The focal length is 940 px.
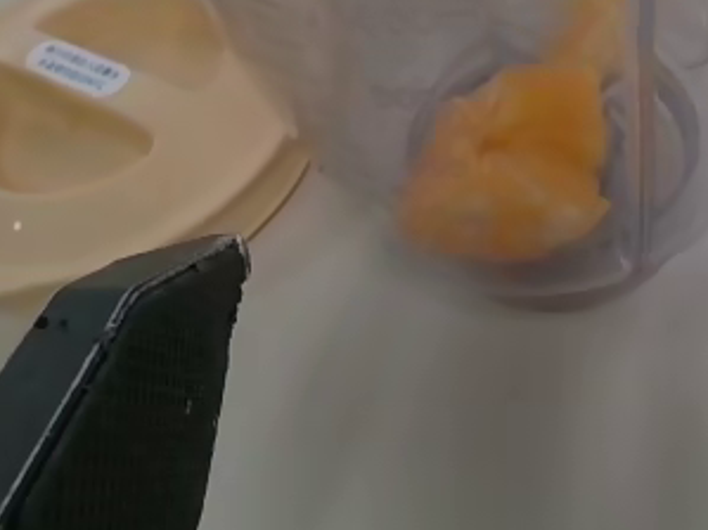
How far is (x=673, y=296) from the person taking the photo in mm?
195

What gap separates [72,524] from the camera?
0.219ft

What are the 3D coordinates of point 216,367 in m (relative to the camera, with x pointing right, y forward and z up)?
(-0.013, 0.095, -0.010)

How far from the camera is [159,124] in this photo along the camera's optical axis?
25.5 centimetres

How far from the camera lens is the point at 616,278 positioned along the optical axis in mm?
200

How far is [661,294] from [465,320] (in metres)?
0.04

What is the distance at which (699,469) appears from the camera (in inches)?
6.79

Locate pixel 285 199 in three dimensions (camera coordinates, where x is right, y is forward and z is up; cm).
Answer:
(-1.7, 25.3, 1.8)

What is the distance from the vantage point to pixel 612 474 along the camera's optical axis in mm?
178

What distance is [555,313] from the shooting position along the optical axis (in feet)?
0.67

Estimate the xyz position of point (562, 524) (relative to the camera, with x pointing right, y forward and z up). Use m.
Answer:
(0.040, 0.176, -0.049)

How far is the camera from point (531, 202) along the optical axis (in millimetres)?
178

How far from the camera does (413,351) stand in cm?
21.0
